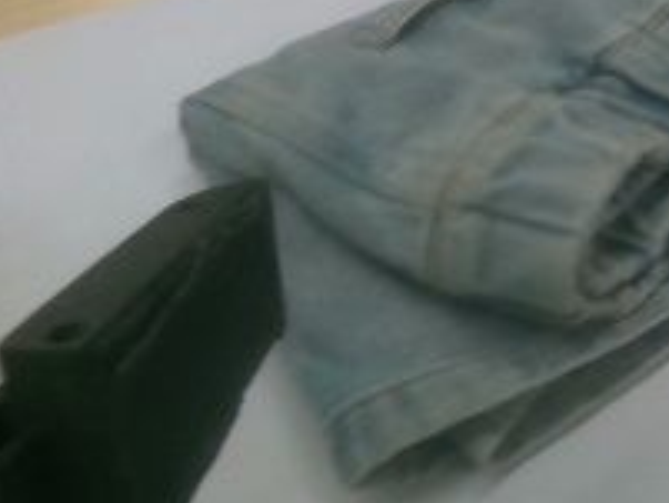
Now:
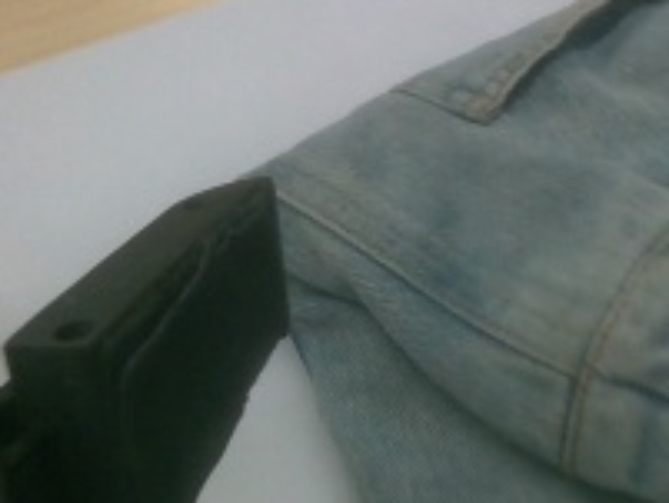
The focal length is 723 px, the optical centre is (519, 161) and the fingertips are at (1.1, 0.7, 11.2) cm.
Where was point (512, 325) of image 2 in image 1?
[392, 180]
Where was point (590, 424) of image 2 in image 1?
[447, 242]
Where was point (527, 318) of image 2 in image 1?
[403, 174]
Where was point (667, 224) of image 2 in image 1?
[511, 105]
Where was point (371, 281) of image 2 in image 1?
[284, 159]
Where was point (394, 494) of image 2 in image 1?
[301, 311]
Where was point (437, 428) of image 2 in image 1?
[338, 267]
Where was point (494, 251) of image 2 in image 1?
[382, 134]
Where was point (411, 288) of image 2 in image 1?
[315, 162]
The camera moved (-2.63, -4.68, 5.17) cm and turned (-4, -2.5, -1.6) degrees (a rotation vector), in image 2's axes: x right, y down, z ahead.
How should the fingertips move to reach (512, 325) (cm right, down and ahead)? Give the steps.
In image 1: (392, 180)
Lens distortion: small
Without the rotation = (392, 180) rotated by (4, 2.5, 1.6) degrees = (424, 126)
Shift in y = 126 - 325 = -199 px
Pixels from centre = 126 - 161 = -35 px
Depth = (focal length * move down - pixels from centre * move ahead) / shift = (723 * (-4.68) - (-35) * 5.17) / (-199) = (-3383.64 - (-180.95)) / (-199) = -3202.69 / (-199) = 16.1 cm
Right of the camera = (x - centre x) * depth / focal length = (512 - 519) * 16.1 / 723 = -0.2 cm
Down from the camera = (y - centre y) * depth / focal length = (325 - 161) * 16.1 / 723 = 3.7 cm
From the fingertips = (right, down, depth) - fingertips = (-0.2, 3.7, 16.1) - (1.1, 0.7, 11.2) = (-1.3, 3.0, 4.9) cm
Would closing now pinch that exact spot? no
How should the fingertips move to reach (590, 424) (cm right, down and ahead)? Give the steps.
In image 1: (447, 242)
Lens distortion: small
Without the rotation = (447, 242) rotated by (4, 2.5, 1.6) degrees = (478, 189)
Shift in y = 189 - 424 = -235 px
Pixels from centre = 189 - 161 = 28 px
Depth = (focal length * move down - pixels from centre * move ahead) / shift = (723 * (-4.68) - 28 * 5.17) / (-235) = (-3383.64 - 144.76) / (-235) = -3528.4 / (-235) = 15.0 cm
Right of the camera = (x - centre x) * depth / focal length = (590 - 519) * 15.0 / 723 = 1.5 cm
Down from the camera = (y - centre y) * depth / focal length = (424 - 161) * 15.0 / 723 = 5.5 cm
From the fingertips = (right, down, depth) - fingertips = (1.5, 5.5, 15.0) - (1.1, 0.7, 11.2) = (0.4, 4.8, 3.8) cm
Would closing now pinch that exact spot? no
